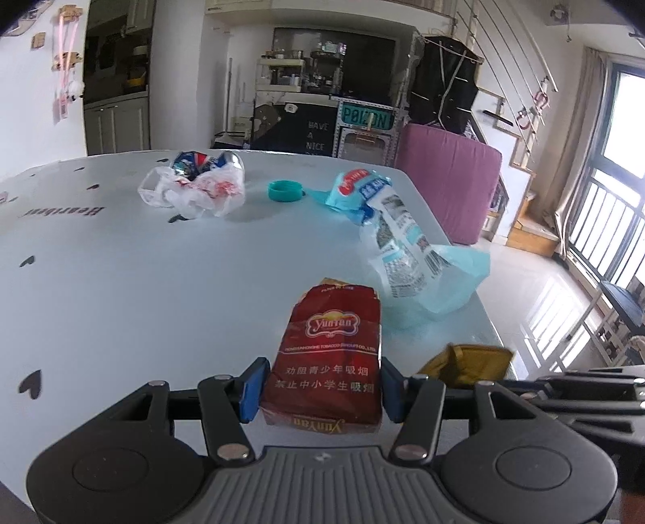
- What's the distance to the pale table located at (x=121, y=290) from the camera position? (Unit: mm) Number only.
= 222
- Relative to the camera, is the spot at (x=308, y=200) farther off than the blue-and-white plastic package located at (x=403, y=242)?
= yes
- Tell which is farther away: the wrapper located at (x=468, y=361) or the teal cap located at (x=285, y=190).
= teal cap
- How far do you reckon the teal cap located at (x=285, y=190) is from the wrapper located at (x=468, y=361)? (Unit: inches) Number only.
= 12.7
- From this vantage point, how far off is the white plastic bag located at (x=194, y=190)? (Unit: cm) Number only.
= 28.4
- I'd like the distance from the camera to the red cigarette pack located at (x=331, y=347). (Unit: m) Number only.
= 0.137
